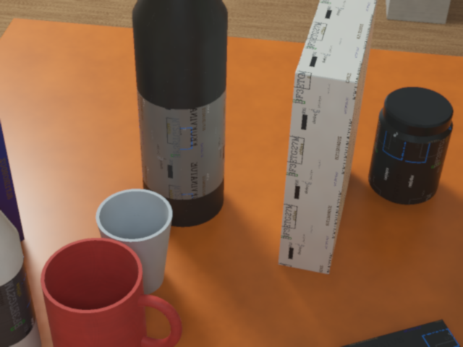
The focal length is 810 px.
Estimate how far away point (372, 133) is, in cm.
99.4
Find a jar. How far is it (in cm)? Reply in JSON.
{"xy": [410, 145], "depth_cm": 83.7}
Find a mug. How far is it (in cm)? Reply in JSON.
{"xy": [97, 287], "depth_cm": 75.0}
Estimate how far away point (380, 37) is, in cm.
249.4
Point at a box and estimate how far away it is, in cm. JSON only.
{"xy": [324, 131], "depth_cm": 70.4}
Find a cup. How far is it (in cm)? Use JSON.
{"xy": [139, 223], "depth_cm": 79.8}
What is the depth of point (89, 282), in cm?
74.3
